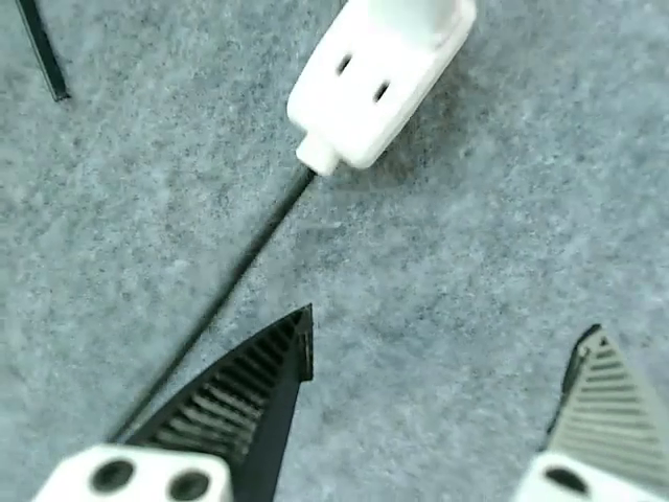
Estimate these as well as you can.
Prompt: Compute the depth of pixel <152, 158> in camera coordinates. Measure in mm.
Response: The camera is 159 mm from pixel <152, 158>.

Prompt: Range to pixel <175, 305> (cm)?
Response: The depth is 17.0 cm.

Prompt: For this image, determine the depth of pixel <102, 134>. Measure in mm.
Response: It's about 161 mm away.

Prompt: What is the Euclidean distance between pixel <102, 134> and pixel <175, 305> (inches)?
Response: approx 2.5 in

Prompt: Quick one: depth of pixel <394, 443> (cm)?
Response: Depth: 16.5 cm.

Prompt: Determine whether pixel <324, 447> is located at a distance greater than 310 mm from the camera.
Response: no

